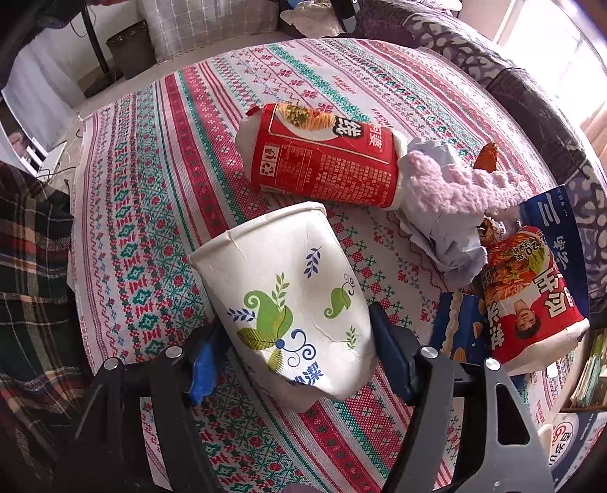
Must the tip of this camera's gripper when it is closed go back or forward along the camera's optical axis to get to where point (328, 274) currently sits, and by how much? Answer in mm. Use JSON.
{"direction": "back", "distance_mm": 37}

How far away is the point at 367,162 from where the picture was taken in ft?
0.399

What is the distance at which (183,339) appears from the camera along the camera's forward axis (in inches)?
5.01

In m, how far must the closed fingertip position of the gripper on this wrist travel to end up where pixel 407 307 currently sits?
0.066

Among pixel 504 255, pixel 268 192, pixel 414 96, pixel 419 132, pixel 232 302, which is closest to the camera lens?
pixel 232 302

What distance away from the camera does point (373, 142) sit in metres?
0.121

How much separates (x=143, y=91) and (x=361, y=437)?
44.9 cm

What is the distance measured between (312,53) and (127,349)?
401 millimetres

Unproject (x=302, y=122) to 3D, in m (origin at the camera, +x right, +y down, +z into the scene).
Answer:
(-0.001, -0.070, 0.117)

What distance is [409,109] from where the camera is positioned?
215mm

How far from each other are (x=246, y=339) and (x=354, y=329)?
0.146ft

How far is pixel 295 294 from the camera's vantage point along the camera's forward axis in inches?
3.40

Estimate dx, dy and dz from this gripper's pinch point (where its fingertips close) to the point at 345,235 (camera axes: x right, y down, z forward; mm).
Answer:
(26, -45, 23)

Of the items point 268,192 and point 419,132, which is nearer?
point 268,192

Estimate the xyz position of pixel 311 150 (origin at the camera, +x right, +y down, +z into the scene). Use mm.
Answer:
(4, -53, 120)

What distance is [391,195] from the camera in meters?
0.128

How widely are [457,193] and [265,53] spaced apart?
31.4 cm

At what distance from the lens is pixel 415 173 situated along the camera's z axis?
0.389ft

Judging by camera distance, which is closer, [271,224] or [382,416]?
[271,224]

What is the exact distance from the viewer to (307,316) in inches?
3.42

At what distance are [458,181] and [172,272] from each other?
19.4cm

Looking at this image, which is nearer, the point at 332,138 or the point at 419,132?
the point at 332,138

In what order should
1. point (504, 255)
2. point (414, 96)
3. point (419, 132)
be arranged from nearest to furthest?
point (504, 255), point (419, 132), point (414, 96)

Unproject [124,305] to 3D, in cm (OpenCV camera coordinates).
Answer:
(-13.2, 4.3, 13.1)

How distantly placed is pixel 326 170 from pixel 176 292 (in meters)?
0.123

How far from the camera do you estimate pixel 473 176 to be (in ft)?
0.378

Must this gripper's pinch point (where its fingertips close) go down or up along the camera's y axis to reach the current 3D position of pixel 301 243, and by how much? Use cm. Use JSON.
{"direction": "up", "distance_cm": 3.8}
